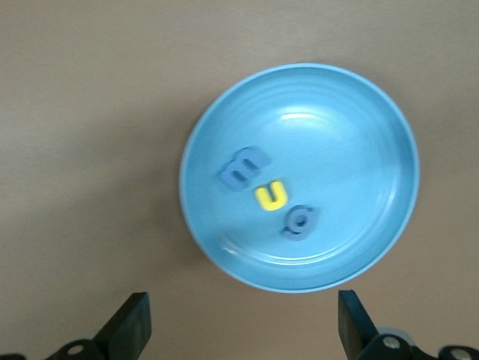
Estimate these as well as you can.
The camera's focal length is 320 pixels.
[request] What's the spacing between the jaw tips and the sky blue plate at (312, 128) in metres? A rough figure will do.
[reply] 0.16 meters.
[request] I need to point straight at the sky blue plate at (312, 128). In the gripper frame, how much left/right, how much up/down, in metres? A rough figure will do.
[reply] Right: 0.05 meters, up: 0.09 meters.
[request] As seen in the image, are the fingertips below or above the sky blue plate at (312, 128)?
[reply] Below.
